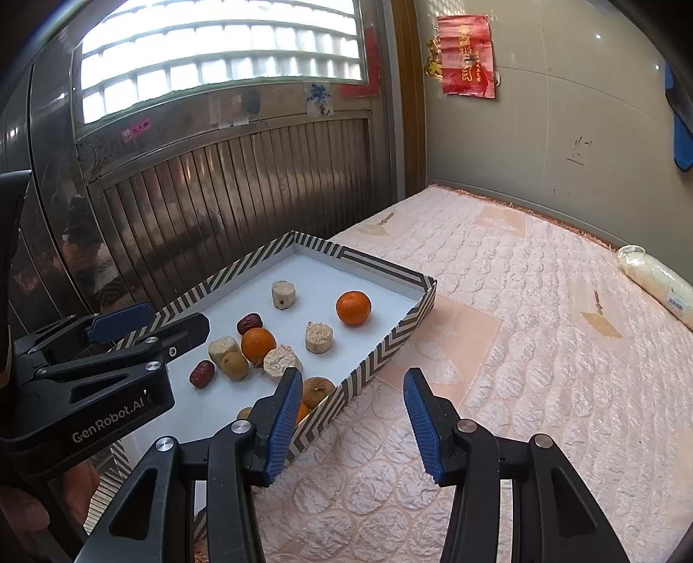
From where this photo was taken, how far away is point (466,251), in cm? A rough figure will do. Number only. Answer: 37
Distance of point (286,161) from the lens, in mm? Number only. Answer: 452
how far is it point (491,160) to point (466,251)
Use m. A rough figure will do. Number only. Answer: 0.47
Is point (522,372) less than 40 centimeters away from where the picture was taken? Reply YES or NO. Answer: YES
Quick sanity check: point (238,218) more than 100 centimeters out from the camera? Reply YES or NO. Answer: NO
